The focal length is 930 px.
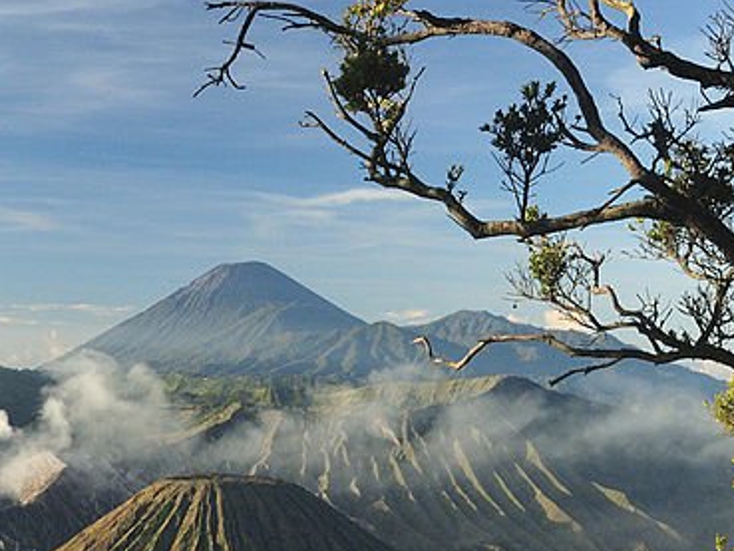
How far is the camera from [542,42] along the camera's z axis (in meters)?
6.86

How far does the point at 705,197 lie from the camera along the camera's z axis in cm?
732

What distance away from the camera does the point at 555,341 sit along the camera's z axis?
7.68m

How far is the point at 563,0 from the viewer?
7.23m

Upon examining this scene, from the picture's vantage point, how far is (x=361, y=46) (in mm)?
7098

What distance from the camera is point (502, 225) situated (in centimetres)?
701

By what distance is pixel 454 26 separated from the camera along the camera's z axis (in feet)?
23.3

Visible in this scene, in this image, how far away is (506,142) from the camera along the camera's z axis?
290 inches
